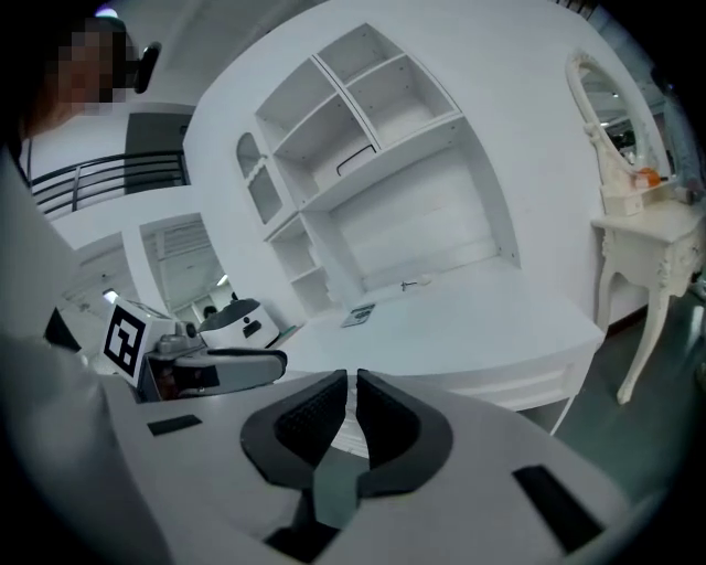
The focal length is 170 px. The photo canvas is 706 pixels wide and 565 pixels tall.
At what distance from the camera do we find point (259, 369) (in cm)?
13.7

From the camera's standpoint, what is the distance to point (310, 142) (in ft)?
2.13

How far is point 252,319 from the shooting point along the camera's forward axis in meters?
0.93

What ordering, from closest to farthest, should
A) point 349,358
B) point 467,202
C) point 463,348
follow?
point 463,348 → point 349,358 → point 467,202

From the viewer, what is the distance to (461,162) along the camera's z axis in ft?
1.79

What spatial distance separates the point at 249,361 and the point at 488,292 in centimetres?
56.1

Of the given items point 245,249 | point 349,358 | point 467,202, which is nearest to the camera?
point 349,358

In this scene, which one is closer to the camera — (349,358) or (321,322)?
(349,358)

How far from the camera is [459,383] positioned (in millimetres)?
255

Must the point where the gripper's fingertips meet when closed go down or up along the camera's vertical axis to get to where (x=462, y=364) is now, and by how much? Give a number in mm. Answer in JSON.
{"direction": "down", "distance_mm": 97}

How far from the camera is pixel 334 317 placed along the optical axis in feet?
2.68

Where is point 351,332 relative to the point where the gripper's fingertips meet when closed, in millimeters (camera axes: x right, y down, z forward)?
(0, 123, 479)

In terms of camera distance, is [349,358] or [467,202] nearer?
[349,358]

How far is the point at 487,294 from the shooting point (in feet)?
1.33

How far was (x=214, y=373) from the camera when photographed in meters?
0.11

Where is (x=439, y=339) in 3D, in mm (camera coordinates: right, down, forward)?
(201, 129, 352)

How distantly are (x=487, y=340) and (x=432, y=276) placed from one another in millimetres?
480

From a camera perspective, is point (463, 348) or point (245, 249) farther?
point (245, 249)

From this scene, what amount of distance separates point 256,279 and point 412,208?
1192 mm

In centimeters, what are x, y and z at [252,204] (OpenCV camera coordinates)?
(-54.3, -42.5, 76.7)

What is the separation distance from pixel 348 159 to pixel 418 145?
377mm

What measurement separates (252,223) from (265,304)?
63.6 cm

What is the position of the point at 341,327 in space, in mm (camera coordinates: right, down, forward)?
(-48, 176, 663)

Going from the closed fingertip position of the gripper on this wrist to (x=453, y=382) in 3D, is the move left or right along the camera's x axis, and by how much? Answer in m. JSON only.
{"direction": "right", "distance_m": 0.197}

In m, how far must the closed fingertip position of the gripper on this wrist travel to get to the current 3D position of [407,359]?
0.30

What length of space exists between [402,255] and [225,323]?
1.06 metres

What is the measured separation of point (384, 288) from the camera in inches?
34.65
